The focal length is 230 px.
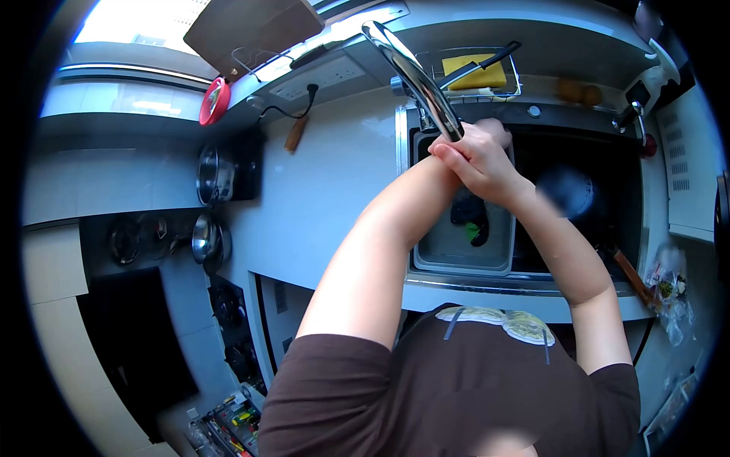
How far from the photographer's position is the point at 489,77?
11.92 inches

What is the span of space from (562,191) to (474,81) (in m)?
0.462

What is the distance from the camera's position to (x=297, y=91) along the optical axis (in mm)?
539

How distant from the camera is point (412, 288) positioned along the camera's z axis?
531 mm

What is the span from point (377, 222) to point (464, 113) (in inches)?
17.48

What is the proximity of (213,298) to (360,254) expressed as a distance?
132.8cm

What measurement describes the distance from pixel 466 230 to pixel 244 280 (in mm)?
943

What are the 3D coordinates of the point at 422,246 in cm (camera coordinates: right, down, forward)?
(12.8, 4.3, 64.6)

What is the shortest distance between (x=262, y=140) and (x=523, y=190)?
86.1cm

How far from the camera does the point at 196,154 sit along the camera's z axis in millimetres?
763

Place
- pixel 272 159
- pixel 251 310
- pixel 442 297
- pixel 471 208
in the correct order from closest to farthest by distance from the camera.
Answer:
1. pixel 442 297
2. pixel 471 208
3. pixel 272 159
4. pixel 251 310

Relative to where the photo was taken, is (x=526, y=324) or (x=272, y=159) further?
(x=272, y=159)

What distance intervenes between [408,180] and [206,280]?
1496 mm

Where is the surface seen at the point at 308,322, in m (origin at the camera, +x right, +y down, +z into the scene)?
(-0.060, 0.080, 0.187)

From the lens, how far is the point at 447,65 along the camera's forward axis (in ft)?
1.084

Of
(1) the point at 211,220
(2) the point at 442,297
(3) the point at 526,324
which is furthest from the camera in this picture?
(1) the point at 211,220

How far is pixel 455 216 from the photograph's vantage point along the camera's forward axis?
0.607m

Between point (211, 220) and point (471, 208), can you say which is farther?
point (211, 220)

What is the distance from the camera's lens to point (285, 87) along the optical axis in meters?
0.510

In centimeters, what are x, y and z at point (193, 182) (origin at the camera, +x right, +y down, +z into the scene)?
(-80.7, -21.3, 77.8)

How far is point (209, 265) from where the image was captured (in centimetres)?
92.0

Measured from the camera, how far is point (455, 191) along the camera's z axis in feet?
0.947
